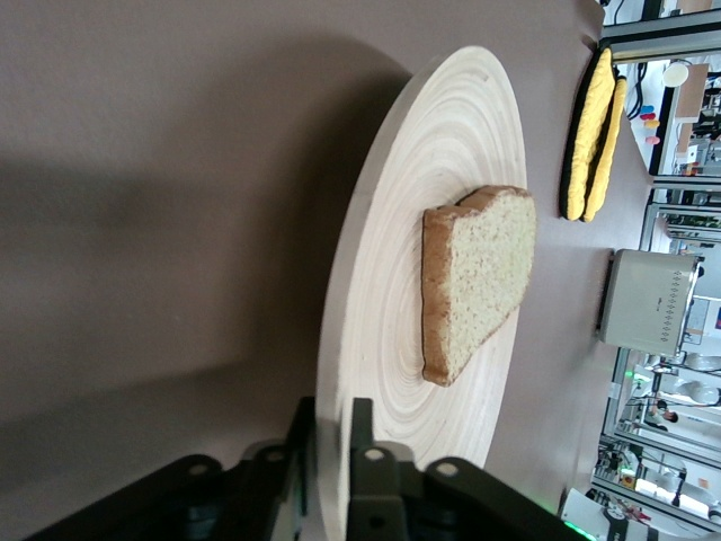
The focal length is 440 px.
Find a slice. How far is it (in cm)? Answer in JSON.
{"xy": [479, 241], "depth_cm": 27.7}
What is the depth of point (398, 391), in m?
0.258
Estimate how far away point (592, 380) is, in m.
1.200
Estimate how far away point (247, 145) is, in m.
0.179
